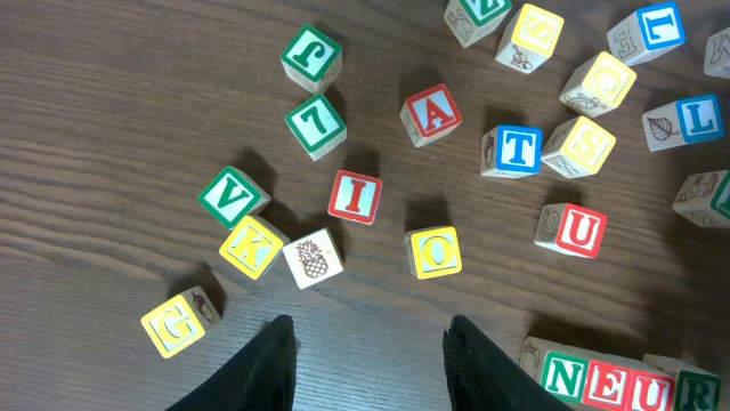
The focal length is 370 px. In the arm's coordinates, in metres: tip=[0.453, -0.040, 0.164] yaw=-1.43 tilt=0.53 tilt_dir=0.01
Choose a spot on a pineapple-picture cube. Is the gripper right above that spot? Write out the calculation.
Pineapple-picture cube: at (310, 252)
Spot straight below the gripper: (348, 270)
Offset right in the image ≈ -0.025 m
Offset up in the image ≈ 0.014 m
Image right, in the arm's axes = (cos(yaw), sin(yaw)) = (cos(-1.43), sin(-1.43)) = (0.140, -0.990)
Image up, in the arm's axes = (-sin(yaw), cos(yaw)) = (0.990, 0.140)
Move = offset right * image right + offset up * image up = -0.025 * (0.140, -0.990) + 0.014 * (0.990, 0.140) = (0.010, 0.027) m
Target = tip + move = (0.453, -0.040) + (0.010, 0.027) = (0.463, -0.013) m
Distance to move = sqrt(0.010^2 + 0.027^2) = 0.029 m
Lined up (within 0.02 m)? 0.029 >= 0.02, so no
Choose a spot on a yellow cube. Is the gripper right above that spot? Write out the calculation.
Yellow cube: at (582, 143)
Spot straight below the gripper: (348, 270)
Offset right in the image ≈ 0.155 m
Offset up in the image ≈ 0.087 m
Image right, in the arm's axes = (cos(yaw), sin(yaw)) = (cos(-1.43), sin(-1.43)) = (0.140, -0.990)
Image up, in the arm's axes = (-sin(yaw), cos(yaw)) = (0.990, 0.140)
Move = offset right * image right + offset up * image up = 0.155 * (0.140, -0.990) + 0.087 * (0.990, 0.140) = (0.108, -0.141) m
Target = tip + move = (0.453, -0.040) + (0.108, -0.141) = (0.561, -0.181) m
Distance to move = sqrt(0.108^2 + (-0.141)^2) = 0.178 m
Lined up (within 0.02 m)? 0.178 >= 0.02, so no
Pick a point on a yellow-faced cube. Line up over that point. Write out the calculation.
Yellow-faced cube: at (431, 243)
Spot straight below the gripper: (348, 270)
Offset right in the image ≈ 0.052 m
Offset up in the image ≈ 0.020 m
Image right, in the arm's axes = (cos(yaw), sin(yaw)) = (cos(-1.43), sin(-1.43)) = (0.140, -0.990)
Image up, in the arm's axes = (-sin(yaw), cos(yaw)) = (0.990, 0.140)
Move = offset right * image right + offset up * image up = 0.052 * (0.140, -0.990) + 0.020 * (0.990, 0.140) = (0.027, -0.049) m
Target = tip + move = (0.453, -0.040) + (0.027, -0.049) = (0.480, -0.089) m
Distance to move = sqrt(0.027^2 + (-0.049)^2) = 0.056 m
Lined up before moving (within 0.02 m)? 0.056 >= 0.02, so no
